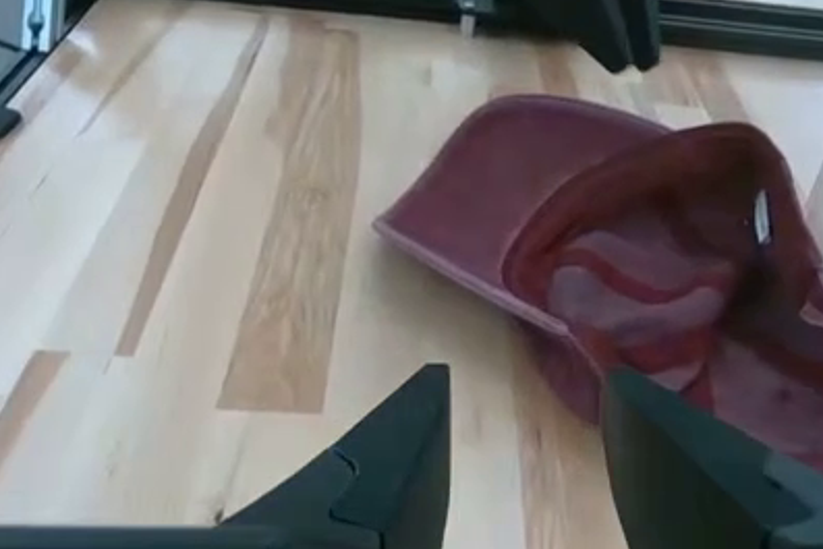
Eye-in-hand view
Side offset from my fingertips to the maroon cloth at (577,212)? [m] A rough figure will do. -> right: 0.05 meters
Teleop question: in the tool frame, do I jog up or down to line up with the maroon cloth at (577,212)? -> down
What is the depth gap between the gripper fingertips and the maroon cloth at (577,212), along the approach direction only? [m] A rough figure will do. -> 0.26 meters
